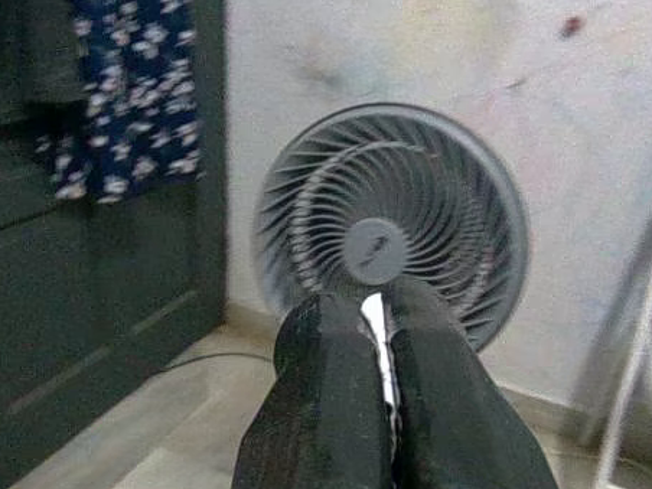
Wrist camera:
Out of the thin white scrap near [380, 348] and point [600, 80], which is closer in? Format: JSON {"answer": "thin white scrap near [380, 348]"}
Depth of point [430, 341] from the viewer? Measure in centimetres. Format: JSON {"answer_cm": 7.6}
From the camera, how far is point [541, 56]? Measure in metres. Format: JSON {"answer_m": 1.091}
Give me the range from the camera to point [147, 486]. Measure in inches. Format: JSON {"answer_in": 41.2}
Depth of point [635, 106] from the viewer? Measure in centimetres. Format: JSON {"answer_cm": 105.1}
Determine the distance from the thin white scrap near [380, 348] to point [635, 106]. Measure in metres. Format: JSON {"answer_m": 1.141}
